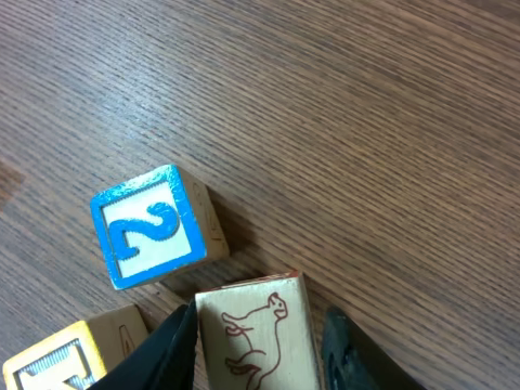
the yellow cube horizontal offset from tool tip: 5.4 centimeters to the left.
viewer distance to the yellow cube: 9.7 centimeters.
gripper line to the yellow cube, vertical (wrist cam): 1.2 centimeters down.
